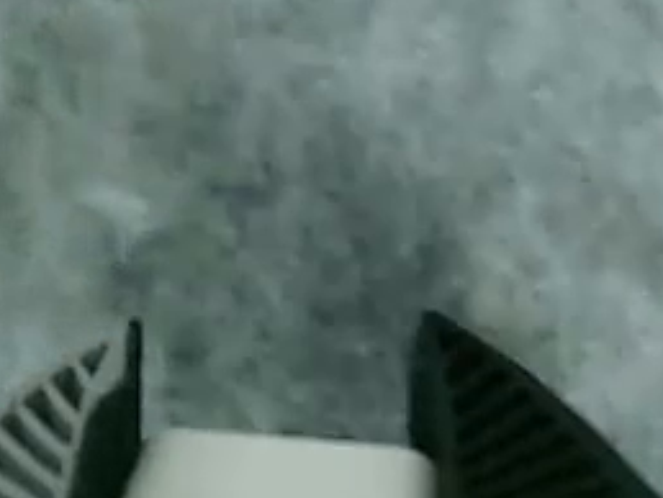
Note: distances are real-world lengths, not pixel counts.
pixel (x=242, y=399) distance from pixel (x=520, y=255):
36 millimetres
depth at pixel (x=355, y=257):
128 millimetres
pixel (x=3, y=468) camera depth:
101 millimetres
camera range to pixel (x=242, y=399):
136 millimetres
